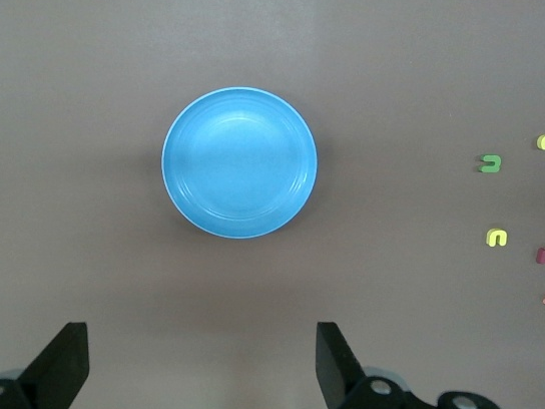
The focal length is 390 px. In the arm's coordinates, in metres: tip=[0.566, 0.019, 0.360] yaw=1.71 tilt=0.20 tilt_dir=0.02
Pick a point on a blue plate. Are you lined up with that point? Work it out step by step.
Blue plate: at (239, 163)
Where the gripper would land: (225, 152)
Error right in the image ≈ 0.018 m
Error up in the image ≈ -0.016 m
Image right, in the arm's axes = (cos(yaw), sin(yaw)) = (cos(1.71), sin(1.71)) = (-0.139, 0.990)
Image up, in the arm's axes = (-sin(yaw), cos(yaw)) = (-0.990, -0.139)
Move = error right * image right + error up * image up = 0.018 * (-0.139, 0.990) + (-0.016) * (-0.990, -0.139) = (0.013, 0.020) m
New position = tip + move = (0.566, 0.019) + (0.013, 0.020) = (0.579, 0.039) m
Distance to move = sqrt(0.013^2 + 0.020^2) = 0.024 m
Lined up (within 0.02 m)? 0.024 >= 0.02, so no
